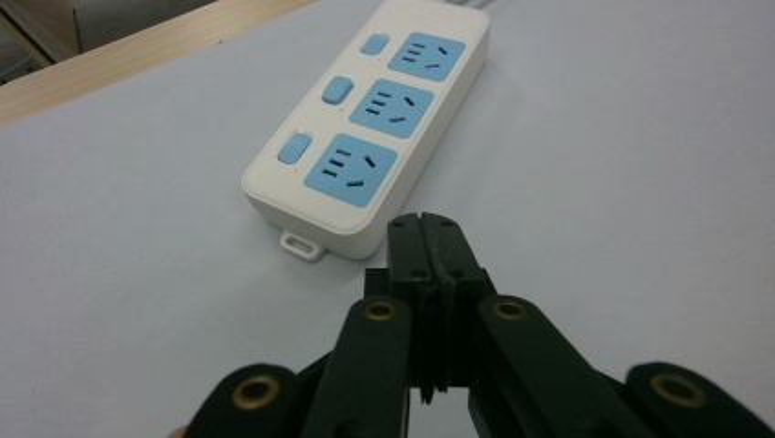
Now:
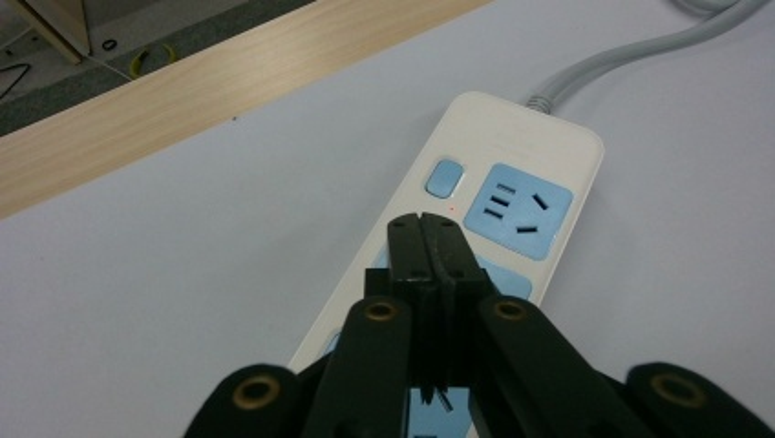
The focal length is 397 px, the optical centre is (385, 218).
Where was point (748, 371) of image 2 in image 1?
[598, 160]
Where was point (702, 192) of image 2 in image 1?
[572, 60]
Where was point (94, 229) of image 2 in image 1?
[104, 119]
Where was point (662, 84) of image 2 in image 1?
out of view
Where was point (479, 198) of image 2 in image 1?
[400, 52]
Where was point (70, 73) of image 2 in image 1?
hidden
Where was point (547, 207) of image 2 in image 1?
[447, 52]
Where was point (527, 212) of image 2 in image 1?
[433, 57]
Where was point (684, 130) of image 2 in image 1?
[561, 25]
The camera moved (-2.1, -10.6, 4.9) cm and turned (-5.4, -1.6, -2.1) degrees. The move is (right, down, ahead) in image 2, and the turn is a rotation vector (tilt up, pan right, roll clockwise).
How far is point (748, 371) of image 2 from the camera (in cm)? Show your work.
Match in image 1: (598, 160)
Lens distortion: small
Without the rotation = (598, 160) rotated by (5.4, 1.6, 2.1) degrees = (619, 128)
Shift in y = 128 - 371 = -243 px
Pixels from centre = 128 - 218 = -90 px
Depth = (focal length × move down - pixels from centre × move ahead) / shift = (397 × (-10.6) - (-90) × 4.9) / (-243) = (-4208.2 - (-441)) / (-243) = -3767.2 / (-243) = 15.5 cm
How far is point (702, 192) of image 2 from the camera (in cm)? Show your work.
Match in image 1: (572, 60)
Lens distortion: small
Without the rotation = (572, 60) rotated by (5.4, 1.6, 2.1) degrees = (601, 20)
Shift in y = 20 - 192 = -172 px
Pixels from centre = 20 - 218 = -198 px
Depth = (focal length × move down - pixels from centre × move ahead) / shift = (397 × (-10.6) - (-198) × 4.9) / (-172) = (-4208.2 - (-970.2)) / (-172) = -3238 / (-172) = 18.8 cm
